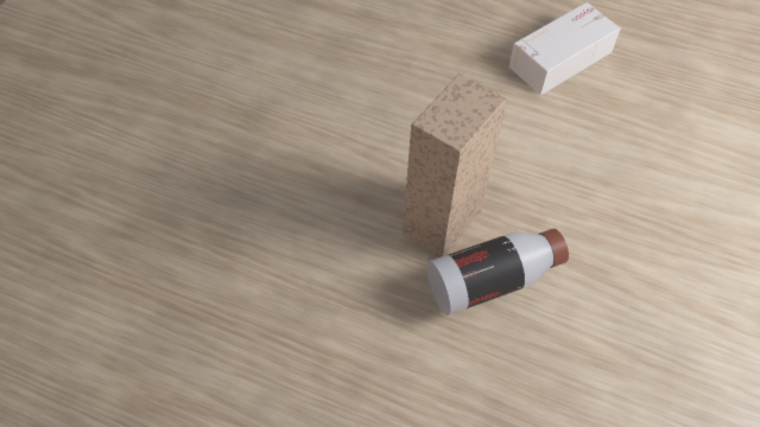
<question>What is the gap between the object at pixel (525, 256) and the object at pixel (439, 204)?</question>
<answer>1.1cm</answer>
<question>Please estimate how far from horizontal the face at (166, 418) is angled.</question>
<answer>0 degrees</answer>
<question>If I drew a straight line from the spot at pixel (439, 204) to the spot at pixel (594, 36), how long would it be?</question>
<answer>28.1cm</answer>
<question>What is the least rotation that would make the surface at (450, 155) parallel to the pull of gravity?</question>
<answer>1 degree</answer>
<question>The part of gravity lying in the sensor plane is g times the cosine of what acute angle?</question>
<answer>57 degrees</answer>
